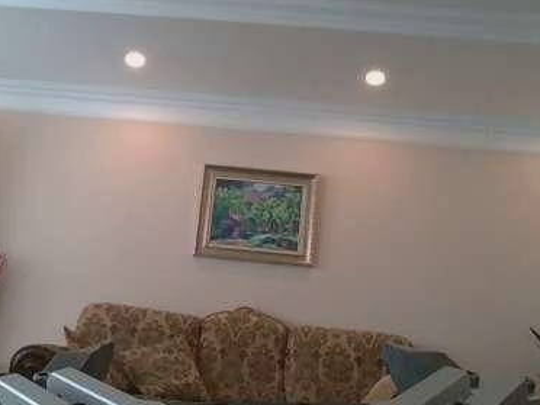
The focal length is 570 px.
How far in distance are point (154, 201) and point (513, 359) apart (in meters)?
2.525

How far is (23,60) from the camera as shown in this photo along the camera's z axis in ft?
12.147

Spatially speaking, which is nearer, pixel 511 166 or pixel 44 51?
pixel 44 51

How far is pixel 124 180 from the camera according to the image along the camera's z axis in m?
3.861

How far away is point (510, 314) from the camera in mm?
3747

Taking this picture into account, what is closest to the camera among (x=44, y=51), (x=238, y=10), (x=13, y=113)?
(x=238, y=10)

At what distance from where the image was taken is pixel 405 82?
12.065ft

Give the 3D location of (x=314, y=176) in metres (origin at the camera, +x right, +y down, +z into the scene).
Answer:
(0.292, -0.174, 3.906)

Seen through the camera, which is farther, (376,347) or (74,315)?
(74,315)

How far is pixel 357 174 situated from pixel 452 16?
120.4 centimetres

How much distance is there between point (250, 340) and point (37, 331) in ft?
4.610

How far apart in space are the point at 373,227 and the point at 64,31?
2.316 metres

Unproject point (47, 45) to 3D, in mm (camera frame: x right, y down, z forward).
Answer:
(-1402, -987, 3493)

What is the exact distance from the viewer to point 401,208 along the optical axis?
12.848ft

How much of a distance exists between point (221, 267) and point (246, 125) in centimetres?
102.7

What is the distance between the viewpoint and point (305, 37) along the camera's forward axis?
323.8 centimetres

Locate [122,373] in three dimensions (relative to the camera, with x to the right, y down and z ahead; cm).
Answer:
(-77.0, 89.6, 288.1)

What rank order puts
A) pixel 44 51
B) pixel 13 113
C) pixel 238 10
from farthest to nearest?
pixel 13 113 → pixel 44 51 → pixel 238 10

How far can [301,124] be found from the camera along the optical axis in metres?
4.042

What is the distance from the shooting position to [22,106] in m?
3.974

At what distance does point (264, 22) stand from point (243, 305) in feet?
5.704

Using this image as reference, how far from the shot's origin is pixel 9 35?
11.165 feet

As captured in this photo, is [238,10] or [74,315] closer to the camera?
[238,10]
